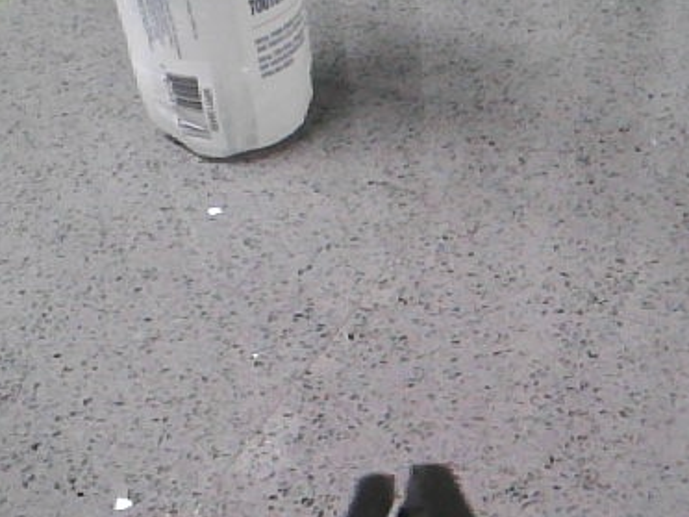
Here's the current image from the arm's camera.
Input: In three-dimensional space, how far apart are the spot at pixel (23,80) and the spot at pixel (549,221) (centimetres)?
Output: Estimated: 26.2 cm.
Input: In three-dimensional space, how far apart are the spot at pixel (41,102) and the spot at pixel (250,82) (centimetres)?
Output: Estimated: 12.2 cm.
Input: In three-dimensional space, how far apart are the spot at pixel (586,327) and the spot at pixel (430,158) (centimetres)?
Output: Estimated: 11.0 cm.
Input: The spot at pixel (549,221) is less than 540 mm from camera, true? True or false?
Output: true
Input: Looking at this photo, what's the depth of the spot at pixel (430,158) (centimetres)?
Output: Its depth is about 38.7 cm.
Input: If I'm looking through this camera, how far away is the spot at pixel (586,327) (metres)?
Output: Maybe 0.314 m.
